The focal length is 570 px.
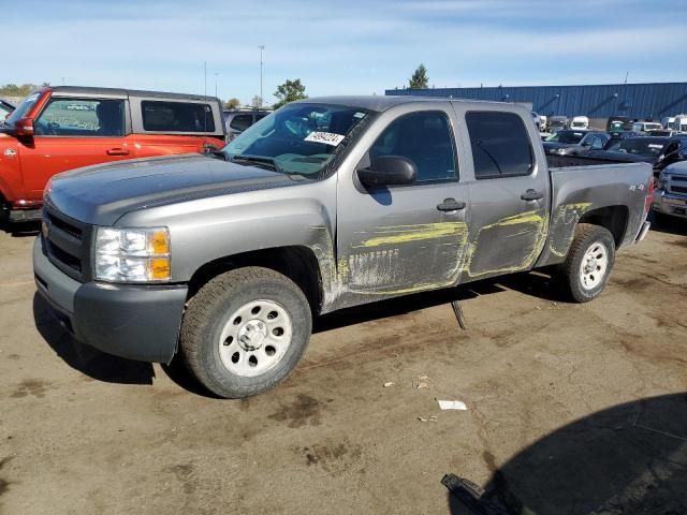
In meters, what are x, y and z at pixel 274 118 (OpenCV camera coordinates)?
(-0.56, -1.13, 4.64)

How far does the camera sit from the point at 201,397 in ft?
11.6

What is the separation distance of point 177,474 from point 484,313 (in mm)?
3302

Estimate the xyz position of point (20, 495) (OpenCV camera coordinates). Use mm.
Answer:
(-1478, 1089, 2619)

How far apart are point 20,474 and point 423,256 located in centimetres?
271

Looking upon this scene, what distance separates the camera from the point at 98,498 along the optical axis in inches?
103

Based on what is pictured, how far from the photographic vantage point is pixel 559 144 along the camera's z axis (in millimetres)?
16859

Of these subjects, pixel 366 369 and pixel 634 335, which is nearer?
pixel 366 369

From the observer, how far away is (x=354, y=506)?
267 cm

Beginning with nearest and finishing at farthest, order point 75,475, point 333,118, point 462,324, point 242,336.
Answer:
point 75,475 → point 242,336 → point 333,118 → point 462,324

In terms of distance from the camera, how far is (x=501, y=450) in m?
3.17

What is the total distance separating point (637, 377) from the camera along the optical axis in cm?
414

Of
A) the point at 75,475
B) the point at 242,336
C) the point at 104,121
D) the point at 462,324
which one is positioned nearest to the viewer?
the point at 75,475

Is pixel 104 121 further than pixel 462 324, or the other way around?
pixel 104 121

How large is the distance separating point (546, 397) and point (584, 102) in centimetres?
5545

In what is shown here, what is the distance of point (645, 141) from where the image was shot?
1332 centimetres

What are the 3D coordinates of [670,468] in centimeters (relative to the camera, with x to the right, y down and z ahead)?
(175, 113, 306)

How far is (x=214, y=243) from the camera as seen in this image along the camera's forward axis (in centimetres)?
314

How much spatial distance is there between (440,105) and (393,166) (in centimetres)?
101

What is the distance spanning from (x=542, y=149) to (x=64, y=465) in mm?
4146

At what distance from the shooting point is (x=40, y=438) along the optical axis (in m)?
3.04

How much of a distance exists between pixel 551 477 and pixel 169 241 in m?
2.33

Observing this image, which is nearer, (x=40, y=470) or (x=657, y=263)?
(x=40, y=470)
